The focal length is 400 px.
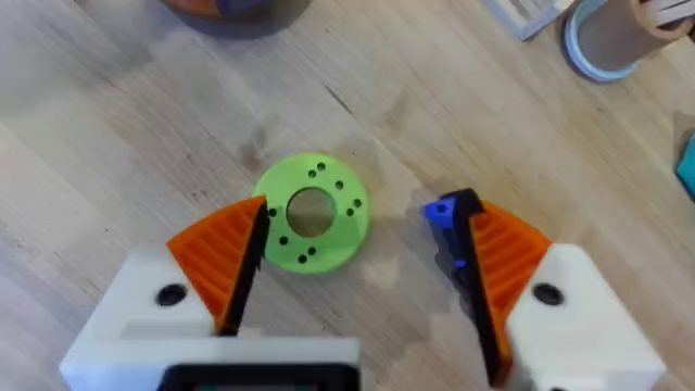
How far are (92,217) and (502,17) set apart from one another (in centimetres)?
36.7

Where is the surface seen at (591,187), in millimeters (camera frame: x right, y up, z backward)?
(219, 2, -363)

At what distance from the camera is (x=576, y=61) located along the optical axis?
0.359 metres

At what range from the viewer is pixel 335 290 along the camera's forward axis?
307mm

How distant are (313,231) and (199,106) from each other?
0.126 metres

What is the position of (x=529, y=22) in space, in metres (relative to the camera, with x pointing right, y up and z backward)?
(0.154, 0.146, -0.345)

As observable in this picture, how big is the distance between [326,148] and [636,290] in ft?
1.027

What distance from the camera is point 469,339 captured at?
0.327 m

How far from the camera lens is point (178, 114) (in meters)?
0.293

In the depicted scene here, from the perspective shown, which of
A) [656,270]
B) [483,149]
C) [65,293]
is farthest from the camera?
[656,270]

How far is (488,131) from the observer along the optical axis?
0.345 m

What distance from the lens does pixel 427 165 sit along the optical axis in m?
0.331

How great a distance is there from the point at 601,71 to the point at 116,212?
41.7 cm

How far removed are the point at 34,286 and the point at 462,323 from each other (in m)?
0.312

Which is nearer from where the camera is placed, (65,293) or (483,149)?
(65,293)

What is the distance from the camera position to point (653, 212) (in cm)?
37.5

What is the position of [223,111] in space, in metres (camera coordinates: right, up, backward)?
(-0.097, 0.059, -0.299)

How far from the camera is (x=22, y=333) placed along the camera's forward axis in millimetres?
262

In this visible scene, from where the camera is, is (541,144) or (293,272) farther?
(541,144)

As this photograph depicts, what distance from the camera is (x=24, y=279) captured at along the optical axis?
264mm

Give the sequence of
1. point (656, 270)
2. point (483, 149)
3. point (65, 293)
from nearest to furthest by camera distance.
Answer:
point (65, 293) < point (483, 149) < point (656, 270)

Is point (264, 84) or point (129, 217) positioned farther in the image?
point (264, 84)

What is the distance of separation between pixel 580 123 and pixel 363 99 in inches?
8.12
